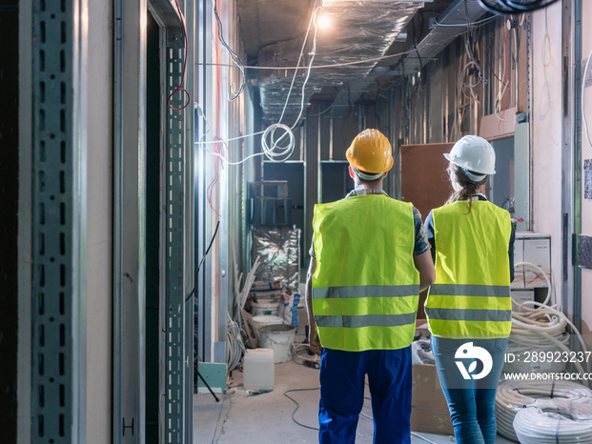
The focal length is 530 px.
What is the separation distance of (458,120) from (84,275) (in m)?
5.68

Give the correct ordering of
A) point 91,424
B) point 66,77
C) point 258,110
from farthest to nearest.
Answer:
point 258,110, point 91,424, point 66,77

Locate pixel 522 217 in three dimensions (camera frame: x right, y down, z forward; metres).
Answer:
(1.94, -0.04, 4.62)

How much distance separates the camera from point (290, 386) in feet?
12.6

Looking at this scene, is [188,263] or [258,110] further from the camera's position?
[258,110]

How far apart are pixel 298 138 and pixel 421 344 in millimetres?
8145

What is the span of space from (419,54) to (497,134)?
6.00 ft

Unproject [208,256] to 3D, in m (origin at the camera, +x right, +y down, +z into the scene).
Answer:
(-0.61, 0.24, 3.67)

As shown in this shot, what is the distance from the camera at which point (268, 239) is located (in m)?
7.25

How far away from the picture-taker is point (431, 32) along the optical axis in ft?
18.0

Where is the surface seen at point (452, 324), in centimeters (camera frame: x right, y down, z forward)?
(63, 41, 216)

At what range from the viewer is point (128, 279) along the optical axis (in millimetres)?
1476

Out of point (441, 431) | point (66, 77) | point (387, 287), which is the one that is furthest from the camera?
point (441, 431)

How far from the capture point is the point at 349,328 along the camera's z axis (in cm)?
195

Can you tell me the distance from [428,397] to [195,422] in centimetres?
136

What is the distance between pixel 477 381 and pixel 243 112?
5.31m

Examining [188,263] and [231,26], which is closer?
[188,263]

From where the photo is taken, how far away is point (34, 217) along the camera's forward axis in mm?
952

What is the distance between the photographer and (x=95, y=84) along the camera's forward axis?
47.0 inches

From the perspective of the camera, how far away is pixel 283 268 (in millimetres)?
7135

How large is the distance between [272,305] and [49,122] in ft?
16.1

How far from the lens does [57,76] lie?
0.95 meters

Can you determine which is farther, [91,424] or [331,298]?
[331,298]
